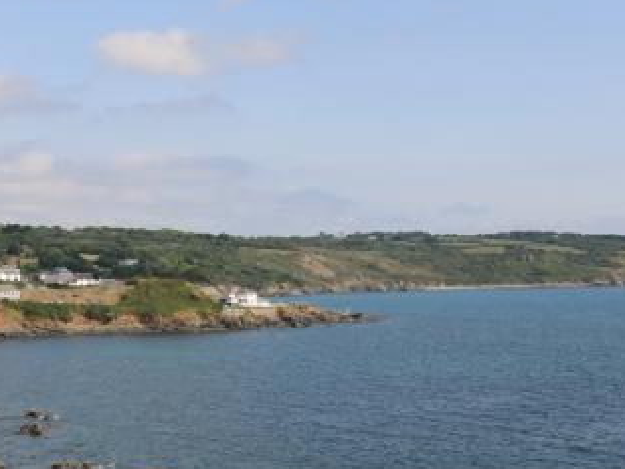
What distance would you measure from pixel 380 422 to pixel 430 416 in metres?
4.44

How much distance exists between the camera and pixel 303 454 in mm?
58370

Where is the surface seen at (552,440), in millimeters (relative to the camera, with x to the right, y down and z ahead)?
(15835, 13407, 60873)

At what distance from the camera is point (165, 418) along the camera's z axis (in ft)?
242

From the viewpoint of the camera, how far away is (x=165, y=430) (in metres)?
69.0

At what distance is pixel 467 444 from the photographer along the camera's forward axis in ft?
198

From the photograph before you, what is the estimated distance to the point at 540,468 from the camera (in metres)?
53.1

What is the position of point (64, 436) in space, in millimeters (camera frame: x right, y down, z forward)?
(-17873, 14426, 67718)

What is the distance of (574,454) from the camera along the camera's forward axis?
185 feet

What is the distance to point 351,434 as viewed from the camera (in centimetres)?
6468

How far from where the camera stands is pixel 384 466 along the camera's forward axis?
54253 mm

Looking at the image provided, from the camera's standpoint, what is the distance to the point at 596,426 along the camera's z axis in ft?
215

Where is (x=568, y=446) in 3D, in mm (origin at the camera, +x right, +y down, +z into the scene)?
(16327, 13349, 58910)
